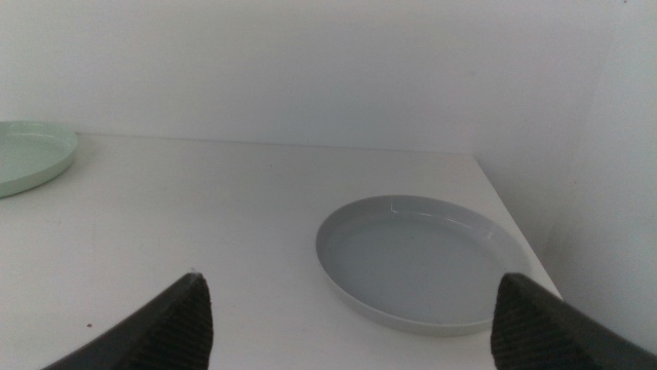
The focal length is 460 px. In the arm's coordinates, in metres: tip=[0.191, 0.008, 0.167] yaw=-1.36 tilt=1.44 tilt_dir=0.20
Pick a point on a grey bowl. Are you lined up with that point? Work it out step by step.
Grey bowl: pixel (416, 256)
Going straight down, the gripper lands: below the image
Offset right in the image: about 0.087 m
Offset up in the image: about 0.252 m
Image right, in the arm's axes = (cos(yaw), sin(yaw)) = (cos(-1.36), sin(-1.36)) = (0.209, -0.978)
Image up, in the arm's axes = (-sin(yaw), cos(yaw)) = (0.978, 0.209)
Move = offset right * image right + offset up * image up = 0.087 * (0.209, -0.978) + 0.252 * (0.978, 0.209) = (0.265, -0.032) m
Target = tip + move = (0.191, 0.008) + (0.265, -0.032) = (0.456, -0.024) m
Distance to move = sqrt(0.265^2 + (-0.032)^2) = 0.267 m
Lined up (within 0.02 m)? 0.267 >= 0.02, so no
